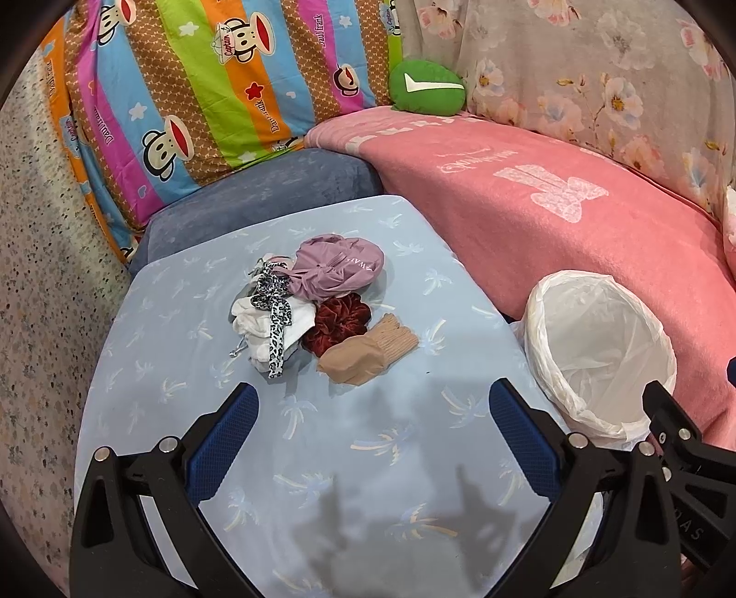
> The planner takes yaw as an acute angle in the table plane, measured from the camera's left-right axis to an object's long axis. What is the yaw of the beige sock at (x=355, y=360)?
40°
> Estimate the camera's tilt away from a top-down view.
45°
